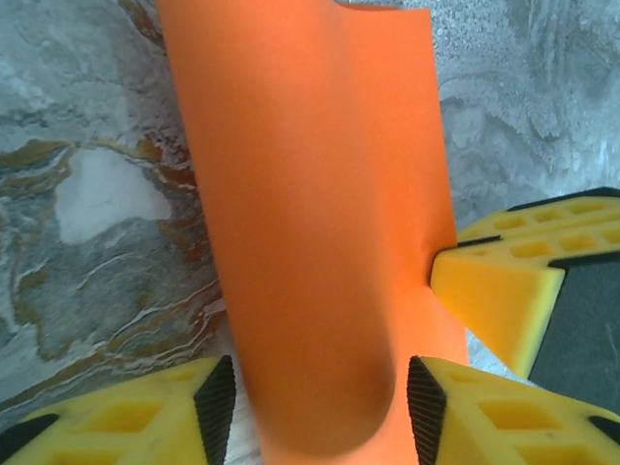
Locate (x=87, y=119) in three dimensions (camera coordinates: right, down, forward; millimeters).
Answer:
(-43, -22, 74)

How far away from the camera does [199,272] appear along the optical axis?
0.09 m

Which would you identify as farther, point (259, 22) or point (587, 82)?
point (587, 82)

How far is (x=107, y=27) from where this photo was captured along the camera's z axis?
0.242 ft

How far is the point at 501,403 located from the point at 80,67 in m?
0.10

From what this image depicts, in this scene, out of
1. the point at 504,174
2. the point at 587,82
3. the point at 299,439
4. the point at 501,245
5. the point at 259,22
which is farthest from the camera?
the point at 587,82

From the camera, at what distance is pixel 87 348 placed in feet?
0.26

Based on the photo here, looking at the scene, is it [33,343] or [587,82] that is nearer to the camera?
[33,343]

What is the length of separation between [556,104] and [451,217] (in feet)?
0.41

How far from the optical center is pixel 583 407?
0.06 m

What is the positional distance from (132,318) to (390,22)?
102 millimetres

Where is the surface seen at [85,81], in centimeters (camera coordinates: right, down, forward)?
(-4.3, -2.9, 7.3)

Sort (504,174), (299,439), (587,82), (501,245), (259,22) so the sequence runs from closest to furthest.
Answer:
(259,22) → (299,439) → (501,245) → (504,174) → (587,82)

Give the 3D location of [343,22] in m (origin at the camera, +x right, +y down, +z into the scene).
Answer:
(0.008, -0.052, 0.095)

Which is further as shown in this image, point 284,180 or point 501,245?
point 501,245

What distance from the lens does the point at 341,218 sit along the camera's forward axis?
84mm

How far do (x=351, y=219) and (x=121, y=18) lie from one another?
62 millimetres

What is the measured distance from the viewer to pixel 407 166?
4.61 inches

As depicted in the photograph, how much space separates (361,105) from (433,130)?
33 mm

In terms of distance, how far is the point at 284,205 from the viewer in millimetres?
77

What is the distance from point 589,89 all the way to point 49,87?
10.73 inches

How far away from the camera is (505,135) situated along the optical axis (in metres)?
0.17

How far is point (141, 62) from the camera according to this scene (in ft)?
0.26
